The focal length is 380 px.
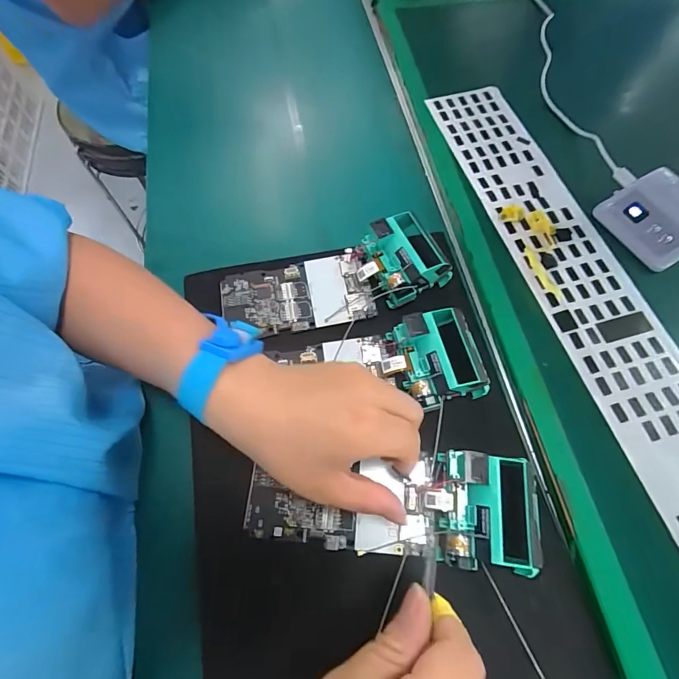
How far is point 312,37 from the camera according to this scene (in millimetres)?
815

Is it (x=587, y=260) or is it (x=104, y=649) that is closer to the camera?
(x=104, y=649)

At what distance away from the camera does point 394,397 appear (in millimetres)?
234

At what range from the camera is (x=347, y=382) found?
0.225 m

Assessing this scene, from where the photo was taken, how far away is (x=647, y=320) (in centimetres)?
31.7

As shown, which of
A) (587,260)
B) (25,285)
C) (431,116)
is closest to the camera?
(25,285)

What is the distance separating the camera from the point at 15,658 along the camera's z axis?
16.5 centimetres

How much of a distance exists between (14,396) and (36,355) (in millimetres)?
33

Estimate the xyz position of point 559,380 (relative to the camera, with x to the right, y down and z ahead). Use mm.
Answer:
(174, 30, 304)

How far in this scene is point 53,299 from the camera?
0.792 ft

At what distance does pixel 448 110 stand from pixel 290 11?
1.928 feet

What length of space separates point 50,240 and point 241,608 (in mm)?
289

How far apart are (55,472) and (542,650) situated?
0.299m

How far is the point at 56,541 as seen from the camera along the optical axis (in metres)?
0.192

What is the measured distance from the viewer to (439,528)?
0.269 metres

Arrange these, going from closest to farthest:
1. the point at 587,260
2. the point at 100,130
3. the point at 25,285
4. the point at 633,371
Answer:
1. the point at 25,285
2. the point at 633,371
3. the point at 587,260
4. the point at 100,130

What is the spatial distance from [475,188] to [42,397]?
0.380 meters

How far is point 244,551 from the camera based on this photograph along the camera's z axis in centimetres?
30.4

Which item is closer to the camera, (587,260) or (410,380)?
(410,380)

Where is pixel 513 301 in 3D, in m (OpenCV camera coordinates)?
(0.151, -0.035, 0.328)

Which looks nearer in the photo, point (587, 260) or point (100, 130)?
point (587, 260)

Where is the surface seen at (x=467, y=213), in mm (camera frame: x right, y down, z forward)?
(124, -125, 361)

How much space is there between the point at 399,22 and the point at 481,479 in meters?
0.559
